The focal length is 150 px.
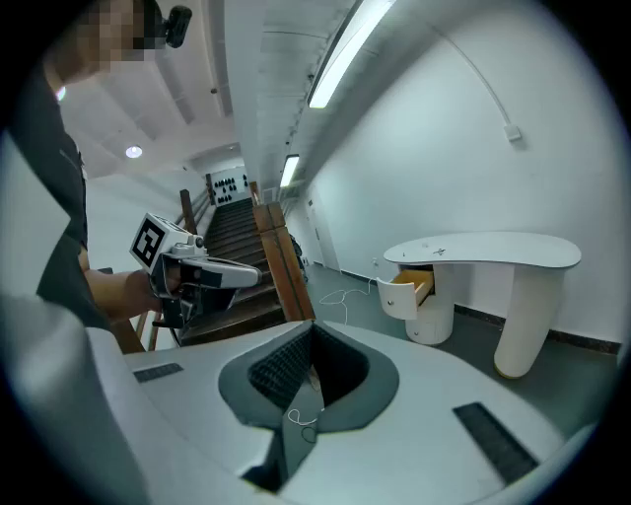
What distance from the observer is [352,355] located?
2.85 inches

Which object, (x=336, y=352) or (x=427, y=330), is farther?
(x=427, y=330)

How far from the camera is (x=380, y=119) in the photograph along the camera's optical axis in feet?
3.73

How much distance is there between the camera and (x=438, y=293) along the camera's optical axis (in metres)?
0.76

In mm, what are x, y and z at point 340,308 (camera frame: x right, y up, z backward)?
(340, -788, -1926)

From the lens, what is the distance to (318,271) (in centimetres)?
399.1

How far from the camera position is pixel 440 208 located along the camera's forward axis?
100.0 cm

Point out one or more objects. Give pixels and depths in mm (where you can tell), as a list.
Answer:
- table (483, 252)
- open drawer (409, 291): 659 mm

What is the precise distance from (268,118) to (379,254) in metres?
2.28

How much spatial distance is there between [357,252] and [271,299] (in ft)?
5.23

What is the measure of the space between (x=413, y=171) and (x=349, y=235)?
1536mm

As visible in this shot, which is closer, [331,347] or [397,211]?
[331,347]

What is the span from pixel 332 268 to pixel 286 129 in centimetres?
312.7

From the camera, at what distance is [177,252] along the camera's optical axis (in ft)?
0.55

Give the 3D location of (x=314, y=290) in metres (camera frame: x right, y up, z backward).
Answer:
(-0.029, -0.776, -2.799)

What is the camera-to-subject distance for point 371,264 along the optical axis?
2216mm

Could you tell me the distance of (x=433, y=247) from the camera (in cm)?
83.0
